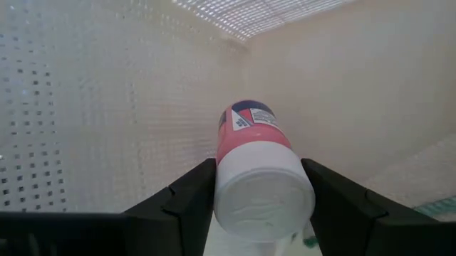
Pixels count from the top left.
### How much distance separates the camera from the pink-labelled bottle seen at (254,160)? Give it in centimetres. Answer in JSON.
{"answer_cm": 8.4}

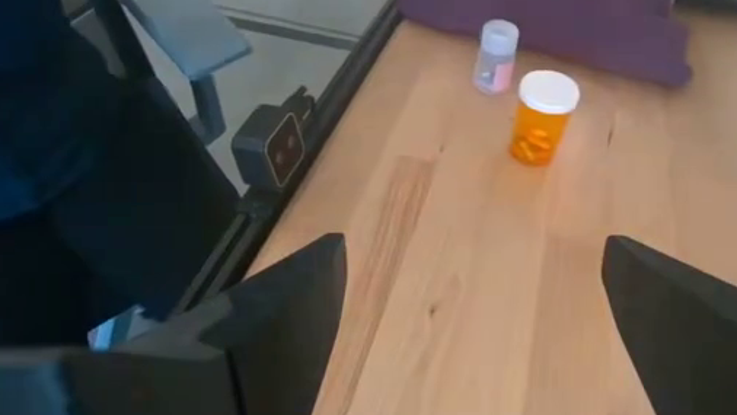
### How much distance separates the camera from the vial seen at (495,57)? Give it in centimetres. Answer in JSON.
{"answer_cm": 41.6}

